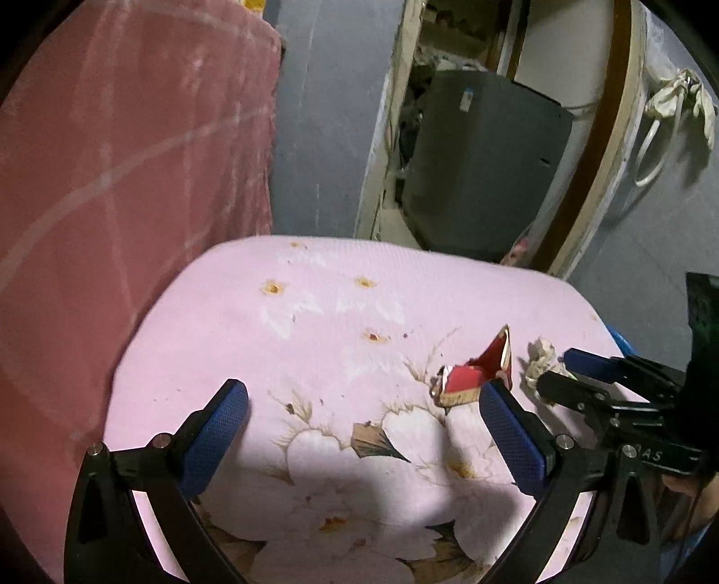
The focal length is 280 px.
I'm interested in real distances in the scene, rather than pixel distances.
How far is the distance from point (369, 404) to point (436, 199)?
1.112 meters

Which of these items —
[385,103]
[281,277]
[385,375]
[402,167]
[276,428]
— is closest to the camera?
[276,428]

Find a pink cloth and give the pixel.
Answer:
(134,179)

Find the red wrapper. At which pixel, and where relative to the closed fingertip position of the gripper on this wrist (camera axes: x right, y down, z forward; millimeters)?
[476, 375], offset (67, 8, 16)

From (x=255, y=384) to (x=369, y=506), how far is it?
0.270ft

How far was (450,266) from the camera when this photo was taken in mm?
259

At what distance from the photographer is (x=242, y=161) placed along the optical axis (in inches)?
11.82

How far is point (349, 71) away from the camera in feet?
1.274

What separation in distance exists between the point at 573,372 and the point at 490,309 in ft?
0.309

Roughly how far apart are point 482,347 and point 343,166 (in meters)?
0.493

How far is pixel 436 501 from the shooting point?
0.335 ft

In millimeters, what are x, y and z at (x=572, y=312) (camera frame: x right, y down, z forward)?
(232, 11, 238)

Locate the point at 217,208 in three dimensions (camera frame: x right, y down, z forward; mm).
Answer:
(-161, -106, 268)

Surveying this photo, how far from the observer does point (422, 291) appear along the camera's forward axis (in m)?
0.219

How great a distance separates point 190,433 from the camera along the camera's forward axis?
0.219ft

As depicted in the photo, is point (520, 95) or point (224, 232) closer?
point (224, 232)

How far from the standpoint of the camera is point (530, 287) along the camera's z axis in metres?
0.262

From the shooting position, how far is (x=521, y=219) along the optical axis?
1.048m

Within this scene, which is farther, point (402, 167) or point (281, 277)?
point (402, 167)
